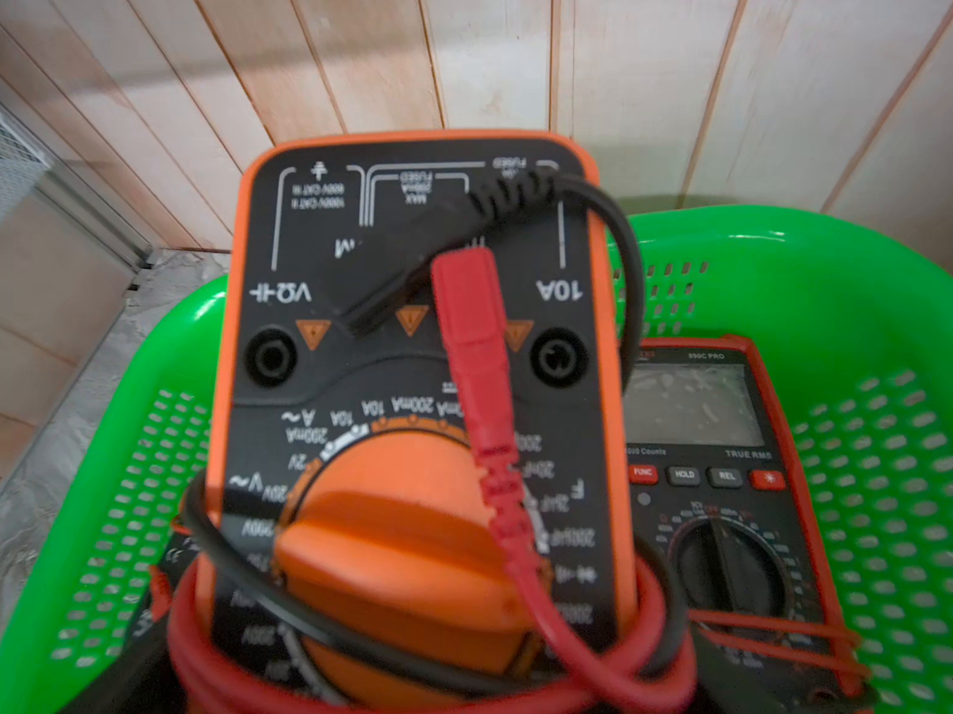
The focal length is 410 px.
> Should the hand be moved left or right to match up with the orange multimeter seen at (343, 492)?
left
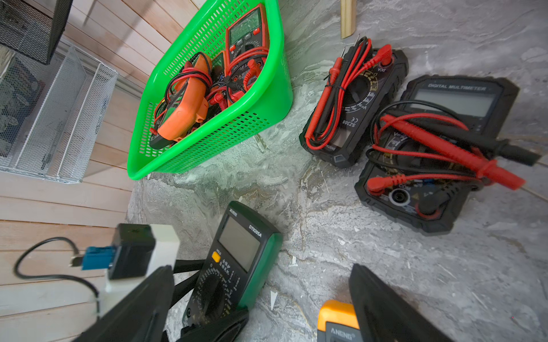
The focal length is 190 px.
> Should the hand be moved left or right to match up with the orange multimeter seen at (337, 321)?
right
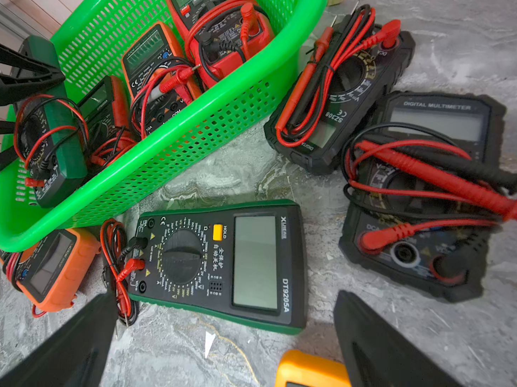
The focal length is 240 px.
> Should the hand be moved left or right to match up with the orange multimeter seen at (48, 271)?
left
